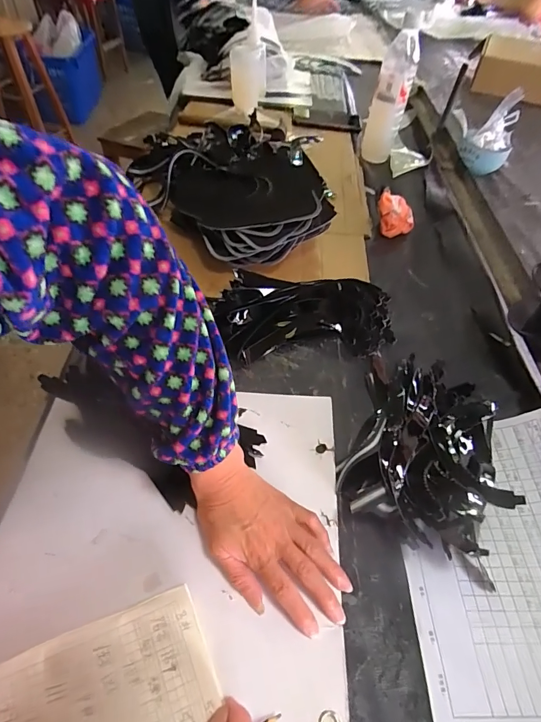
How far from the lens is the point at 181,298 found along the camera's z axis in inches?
10.74

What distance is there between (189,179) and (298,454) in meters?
0.559

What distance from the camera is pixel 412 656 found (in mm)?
287

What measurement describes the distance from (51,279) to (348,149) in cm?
90.8

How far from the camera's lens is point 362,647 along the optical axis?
0.953 ft

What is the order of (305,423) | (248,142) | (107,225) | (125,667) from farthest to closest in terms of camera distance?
(248,142)
(305,423)
(125,667)
(107,225)

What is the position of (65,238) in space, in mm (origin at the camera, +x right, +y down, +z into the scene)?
(-104, -57, 215)

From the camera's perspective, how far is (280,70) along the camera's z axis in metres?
1.219

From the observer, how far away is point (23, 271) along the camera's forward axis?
0.183 m

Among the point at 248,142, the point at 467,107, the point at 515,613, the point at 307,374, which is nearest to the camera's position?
the point at 515,613

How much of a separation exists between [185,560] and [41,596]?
0.123m

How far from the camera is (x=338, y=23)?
5.647 feet

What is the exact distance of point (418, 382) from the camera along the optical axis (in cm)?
47.4

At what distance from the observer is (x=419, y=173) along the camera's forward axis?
3.077 ft

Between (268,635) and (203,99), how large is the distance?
48.28 inches

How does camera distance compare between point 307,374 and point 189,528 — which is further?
point 307,374

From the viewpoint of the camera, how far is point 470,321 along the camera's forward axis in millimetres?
595

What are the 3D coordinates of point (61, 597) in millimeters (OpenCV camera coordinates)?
(-178, 204, 304)

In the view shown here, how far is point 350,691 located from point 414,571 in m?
0.116

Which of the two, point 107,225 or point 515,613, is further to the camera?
point 515,613

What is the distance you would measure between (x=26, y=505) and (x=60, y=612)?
4.32 inches

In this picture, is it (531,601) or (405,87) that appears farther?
(405,87)

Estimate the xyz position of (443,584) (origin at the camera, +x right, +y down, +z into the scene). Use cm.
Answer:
(15.8, 20.7, 32.9)
